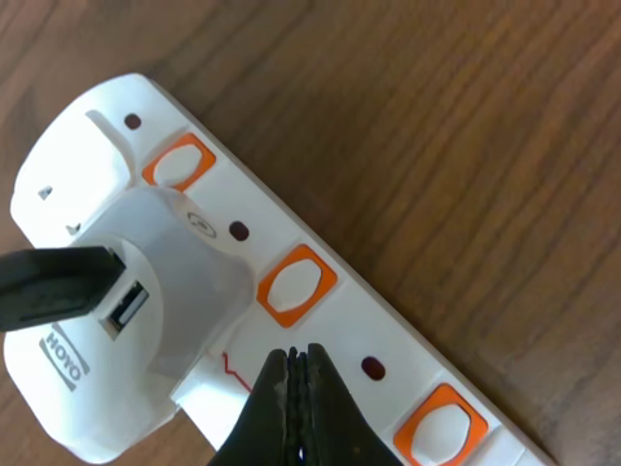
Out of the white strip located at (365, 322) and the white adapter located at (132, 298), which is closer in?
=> The white adapter.
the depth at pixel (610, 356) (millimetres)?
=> 123 mm.
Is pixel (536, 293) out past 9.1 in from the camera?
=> No.
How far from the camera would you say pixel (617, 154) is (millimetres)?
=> 125 mm.
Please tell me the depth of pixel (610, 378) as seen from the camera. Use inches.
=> 4.8 in.
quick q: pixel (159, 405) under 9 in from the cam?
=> Yes.
